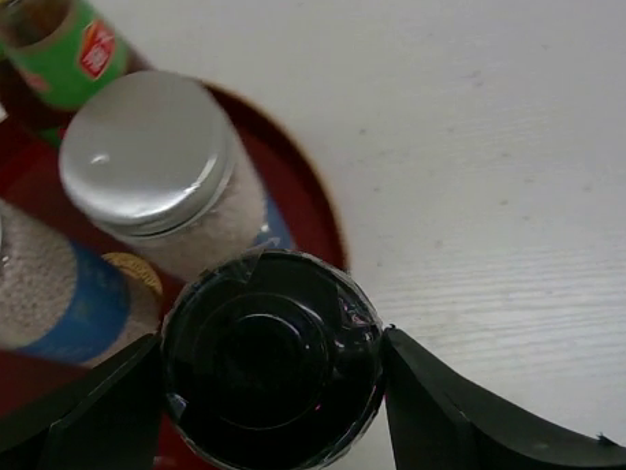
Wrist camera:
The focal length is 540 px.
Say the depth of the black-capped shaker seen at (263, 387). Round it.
Roughly 13 cm from the viewpoint.

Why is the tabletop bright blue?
The tabletop isn't blue; it's a whitish grey.

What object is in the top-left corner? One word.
Bottle

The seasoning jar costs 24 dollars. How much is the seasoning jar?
The seasoning jar costs 24 dollars.

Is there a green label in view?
Yes, there is a green label in view.

